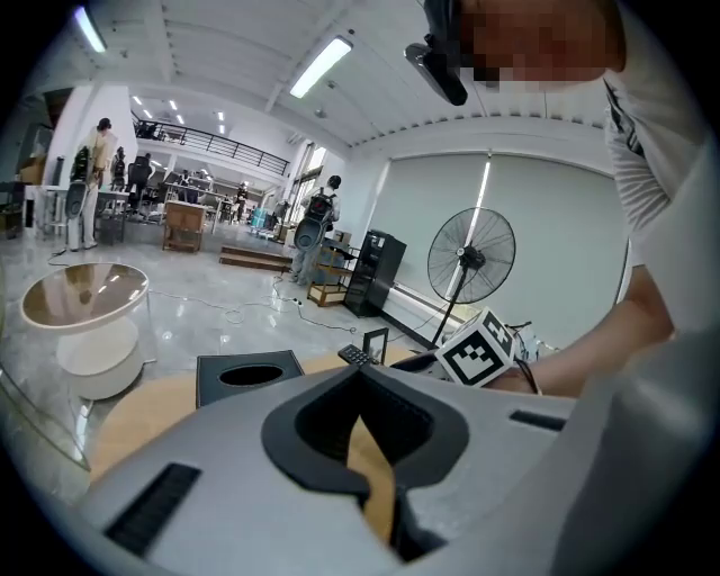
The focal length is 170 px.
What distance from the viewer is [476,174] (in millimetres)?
1698

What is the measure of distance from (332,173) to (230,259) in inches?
125.28

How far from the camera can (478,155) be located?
1.650 metres

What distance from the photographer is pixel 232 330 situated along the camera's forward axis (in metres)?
1.058

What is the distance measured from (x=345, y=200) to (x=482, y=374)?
3.668m

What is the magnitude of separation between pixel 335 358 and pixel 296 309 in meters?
1.343

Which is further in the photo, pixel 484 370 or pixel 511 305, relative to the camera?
pixel 511 305

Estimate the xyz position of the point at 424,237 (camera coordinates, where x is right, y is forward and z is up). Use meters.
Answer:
(0.920, 2.226, 0.616)

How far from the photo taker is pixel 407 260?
7.886 feet

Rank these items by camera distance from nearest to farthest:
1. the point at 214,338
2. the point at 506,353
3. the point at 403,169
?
the point at 506,353 < the point at 214,338 < the point at 403,169

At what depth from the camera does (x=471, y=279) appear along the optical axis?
1.220 meters

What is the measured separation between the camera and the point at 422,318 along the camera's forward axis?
1.939m

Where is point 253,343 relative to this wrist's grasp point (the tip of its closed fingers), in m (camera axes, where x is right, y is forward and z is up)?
(-0.749, 0.923, -0.384)

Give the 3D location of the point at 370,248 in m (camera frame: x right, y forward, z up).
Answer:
(0.146, 2.070, 0.423)

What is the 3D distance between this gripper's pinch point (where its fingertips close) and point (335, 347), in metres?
1.363

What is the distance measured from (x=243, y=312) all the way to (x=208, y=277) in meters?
0.899

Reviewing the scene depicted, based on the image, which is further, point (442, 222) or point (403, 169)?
point (403, 169)

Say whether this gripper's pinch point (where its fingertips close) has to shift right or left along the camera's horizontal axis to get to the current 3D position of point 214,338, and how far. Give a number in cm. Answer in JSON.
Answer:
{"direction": "left", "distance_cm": 99.3}

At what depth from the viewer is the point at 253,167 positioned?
4.063 meters

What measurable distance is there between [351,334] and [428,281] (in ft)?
4.097

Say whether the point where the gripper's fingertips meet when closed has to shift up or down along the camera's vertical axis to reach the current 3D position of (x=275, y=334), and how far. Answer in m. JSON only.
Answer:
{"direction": "down", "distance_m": 0.368}

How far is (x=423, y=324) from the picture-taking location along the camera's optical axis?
6.303 ft

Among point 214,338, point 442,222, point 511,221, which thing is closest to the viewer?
point 214,338

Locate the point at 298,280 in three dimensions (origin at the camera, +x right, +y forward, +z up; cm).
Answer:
(-95.1, 256.4, 1.8)

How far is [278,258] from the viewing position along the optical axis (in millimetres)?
3086

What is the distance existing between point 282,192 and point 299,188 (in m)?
0.582

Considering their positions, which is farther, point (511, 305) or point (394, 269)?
point (394, 269)
